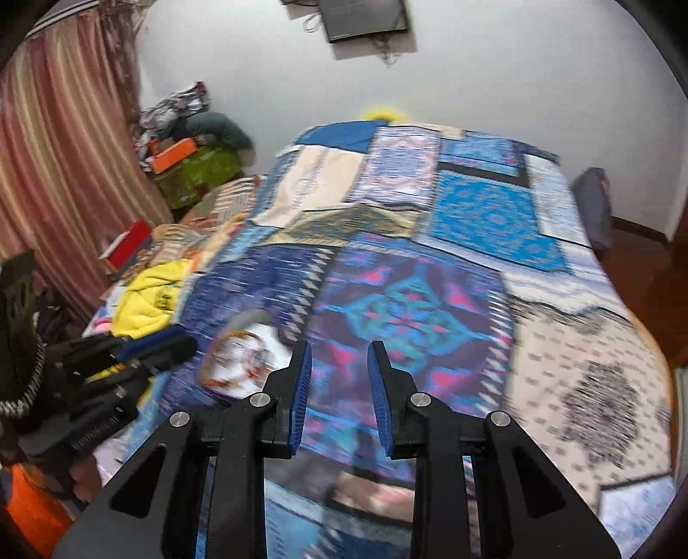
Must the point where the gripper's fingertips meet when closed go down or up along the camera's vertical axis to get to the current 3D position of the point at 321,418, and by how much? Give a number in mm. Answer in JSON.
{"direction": "down", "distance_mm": 79}

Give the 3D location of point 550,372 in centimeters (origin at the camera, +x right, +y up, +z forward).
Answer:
(18.8, -7.7, 16.7)

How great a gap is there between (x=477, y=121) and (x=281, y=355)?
1386mm

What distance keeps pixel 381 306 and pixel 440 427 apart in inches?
7.51

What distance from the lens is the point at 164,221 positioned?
158.6cm

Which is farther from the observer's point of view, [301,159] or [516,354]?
[301,159]

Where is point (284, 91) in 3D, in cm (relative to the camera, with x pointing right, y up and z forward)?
(-29.3, 110.3, 120.9)

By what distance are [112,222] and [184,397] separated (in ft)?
5.89

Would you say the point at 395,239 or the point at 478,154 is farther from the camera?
the point at 478,154

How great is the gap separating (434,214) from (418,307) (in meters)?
0.27

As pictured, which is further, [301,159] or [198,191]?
[198,191]

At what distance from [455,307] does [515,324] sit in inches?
2.52

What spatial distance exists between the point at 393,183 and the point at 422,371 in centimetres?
43.8

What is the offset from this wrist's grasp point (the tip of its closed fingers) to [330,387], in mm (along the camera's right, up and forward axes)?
(-6, -56, 99)

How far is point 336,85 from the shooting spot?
1.11m

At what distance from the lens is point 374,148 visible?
61.0 centimetres

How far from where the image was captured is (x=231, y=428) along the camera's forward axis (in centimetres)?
6.3

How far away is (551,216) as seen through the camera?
1.305 feet

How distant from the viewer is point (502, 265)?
0.32 metres

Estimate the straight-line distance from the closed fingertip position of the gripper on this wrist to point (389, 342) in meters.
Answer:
0.11

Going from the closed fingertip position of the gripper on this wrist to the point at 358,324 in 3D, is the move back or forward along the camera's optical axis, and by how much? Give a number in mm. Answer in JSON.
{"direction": "forward", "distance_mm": 118}

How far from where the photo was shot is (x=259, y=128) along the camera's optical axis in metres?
1.44

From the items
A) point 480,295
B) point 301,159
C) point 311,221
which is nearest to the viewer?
point 480,295

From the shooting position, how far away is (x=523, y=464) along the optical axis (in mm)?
46

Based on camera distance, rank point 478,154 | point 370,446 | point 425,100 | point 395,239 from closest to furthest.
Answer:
point 370,446
point 395,239
point 478,154
point 425,100

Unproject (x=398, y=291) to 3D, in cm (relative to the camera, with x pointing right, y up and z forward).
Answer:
(6.3, -0.7, 26.0)

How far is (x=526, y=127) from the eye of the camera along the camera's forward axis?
886 millimetres
